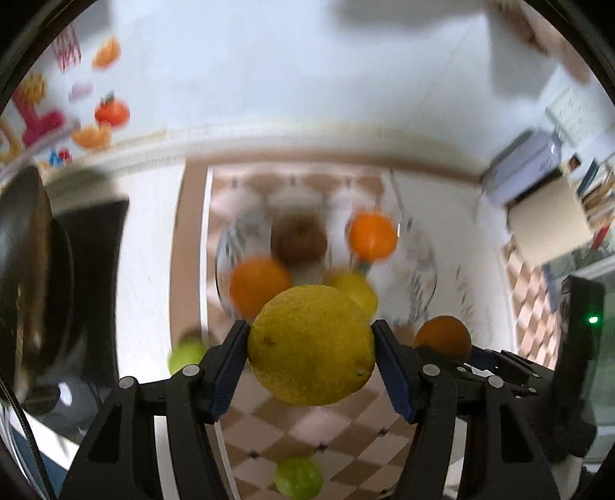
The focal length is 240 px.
Pick the nearer of the surface at [393, 239] and the surface at [302, 133]. the surface at [393, 239]
Pick the nearer of the surface at [233, 361] and the surface at [450, 275]. the surface at [233, 361]
Pick the nearer of the surface at [211, 326] and the surface at [456, 259]. the surface at [211, 326]
Say the depth of the surface at [364, 144]. In mm, please. 342 mm
Judging from the image, how far is the surface at [393, 239] from the surface at [302, 133]? In mm, please. 202 mm
Tell me the distance between the surface at [456, 259] and the surface at [233, 361]. In mm, please. 377 mm
Give the 3D distance separating the surface at [211, 326] and the surface at [364, 144]. In mm, please. 348 mm
